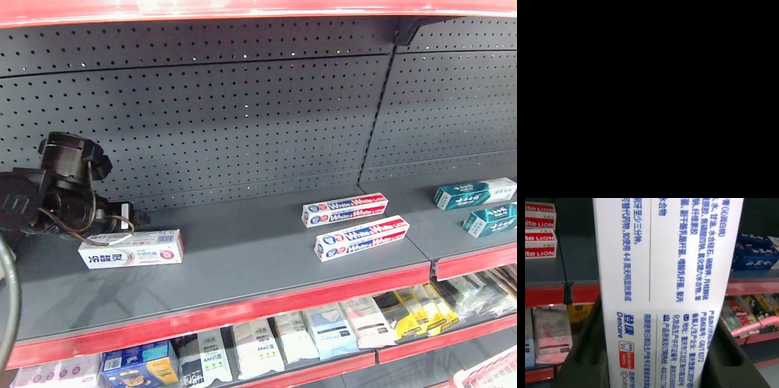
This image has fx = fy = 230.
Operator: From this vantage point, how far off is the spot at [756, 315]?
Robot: roughly 127.0 centimetres
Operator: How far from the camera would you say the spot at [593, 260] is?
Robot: roughly 47.7 centimetres
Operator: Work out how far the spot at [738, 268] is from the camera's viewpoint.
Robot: roughly 66.8 centimetres
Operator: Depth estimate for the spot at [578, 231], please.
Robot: roughly 52.9 centimetres
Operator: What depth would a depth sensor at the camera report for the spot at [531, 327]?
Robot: roughly 71.7 centimetres
